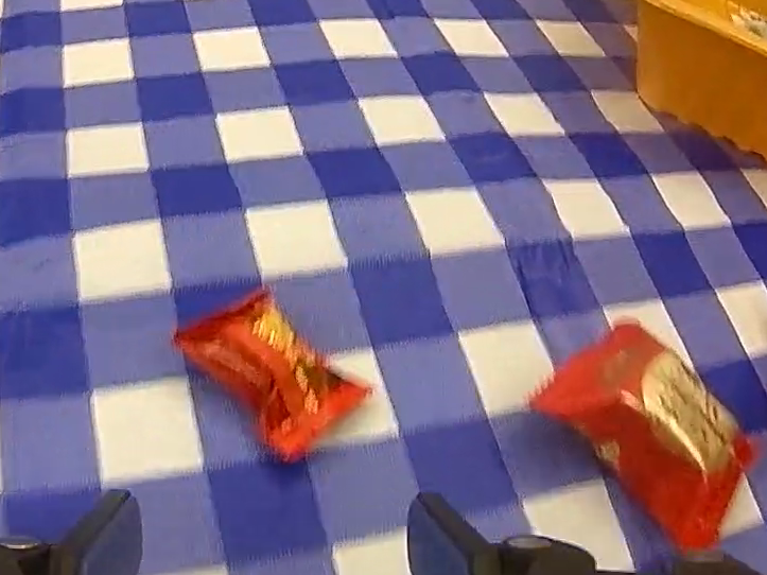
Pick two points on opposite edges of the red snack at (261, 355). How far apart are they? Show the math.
Actual size ≈ 4.5 cm
Edge pixels: (220, 311), (332, 432)
Apparent size = √((332 - 220)² + (432 - 311)²) = 165 px
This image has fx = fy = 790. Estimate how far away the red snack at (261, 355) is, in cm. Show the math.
Distance = focal length · actual size / apparent size = 790 · 4.5 / 165 = 21.5 cm
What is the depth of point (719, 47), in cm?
26.7
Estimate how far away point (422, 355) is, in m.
0.232
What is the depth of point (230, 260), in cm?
24.6
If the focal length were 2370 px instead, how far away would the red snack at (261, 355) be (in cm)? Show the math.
Distance = focal length · actual size / apparent size = 2370 · 4.5 / 165 = 64.6 cm
